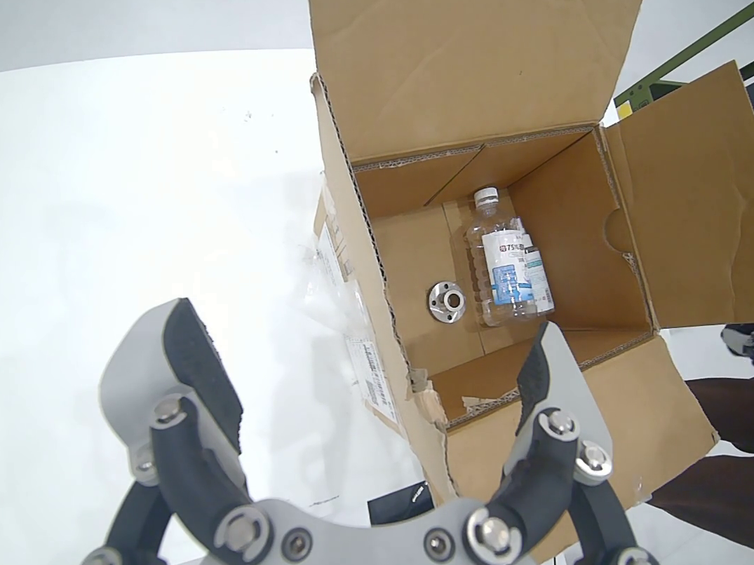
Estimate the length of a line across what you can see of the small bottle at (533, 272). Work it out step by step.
Actual span: about 11.3 cm
Endpoints: (523, 233), (545, 313)
Span in pixels = sqrt((545 - 523)^2 + (313 - 233)^2) = 83 px
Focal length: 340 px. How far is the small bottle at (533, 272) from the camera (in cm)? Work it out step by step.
Depth = focal length * actual span / span in pixels = 340 * 11.3 / 83 = 46.3 cm
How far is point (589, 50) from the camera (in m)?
0.28
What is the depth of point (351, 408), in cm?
42.0
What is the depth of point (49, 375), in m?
0.34
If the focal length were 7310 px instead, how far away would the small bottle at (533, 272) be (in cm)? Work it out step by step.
Depth = focal length * actual span / span in pixels = 7310 * 11.3 / 83 = 995.2 cm
